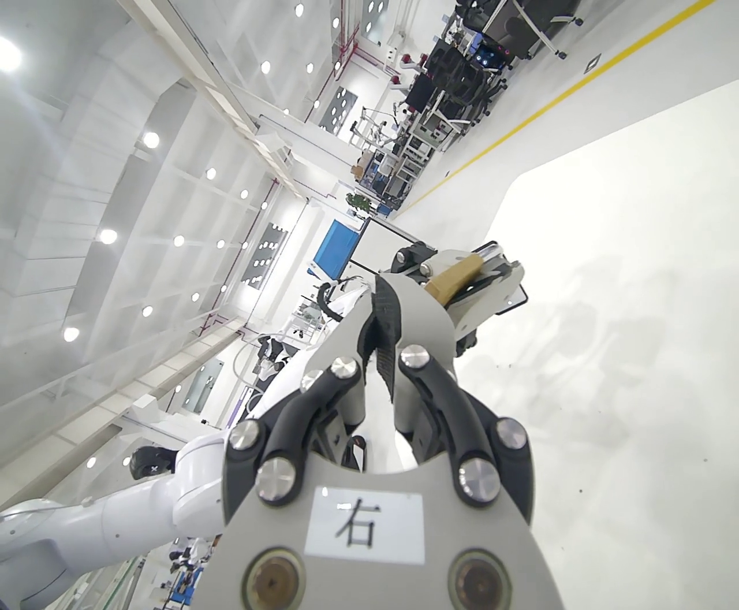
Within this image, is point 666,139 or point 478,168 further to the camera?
point 478,168

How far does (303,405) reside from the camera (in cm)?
7.4

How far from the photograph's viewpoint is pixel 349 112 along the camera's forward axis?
5980 millimetres

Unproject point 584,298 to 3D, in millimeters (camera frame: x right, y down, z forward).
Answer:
(222, 9, 289)

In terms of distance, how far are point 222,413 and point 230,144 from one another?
498.5cm

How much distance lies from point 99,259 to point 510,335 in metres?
4.22

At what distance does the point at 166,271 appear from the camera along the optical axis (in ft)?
13.57

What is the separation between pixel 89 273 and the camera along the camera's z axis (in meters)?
2.86

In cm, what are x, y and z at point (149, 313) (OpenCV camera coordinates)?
(-359.4, 37.5, 416.1)

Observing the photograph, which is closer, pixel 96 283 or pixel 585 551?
pixel 585 551

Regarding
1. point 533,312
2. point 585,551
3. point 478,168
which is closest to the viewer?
point 585,551

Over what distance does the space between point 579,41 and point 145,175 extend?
14.763ft

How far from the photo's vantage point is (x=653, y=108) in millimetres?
1120

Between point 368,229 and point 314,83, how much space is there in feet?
17.64

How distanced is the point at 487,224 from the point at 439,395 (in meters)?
2.34

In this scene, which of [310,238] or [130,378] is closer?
[130,378]

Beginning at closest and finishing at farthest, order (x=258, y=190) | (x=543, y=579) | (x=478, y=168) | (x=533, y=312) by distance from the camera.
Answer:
(x=543, y=579) → (x=533, y=312) → (x=478, y=168) → (x=258, y=190)

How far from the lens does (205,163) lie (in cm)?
393.0

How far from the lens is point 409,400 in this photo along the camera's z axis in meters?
0.09

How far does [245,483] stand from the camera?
0.06m

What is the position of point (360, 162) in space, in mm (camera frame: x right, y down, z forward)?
(-258, -2244, 4805)

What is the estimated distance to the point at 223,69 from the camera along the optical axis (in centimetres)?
329.3

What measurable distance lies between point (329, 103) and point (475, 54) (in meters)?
3.51
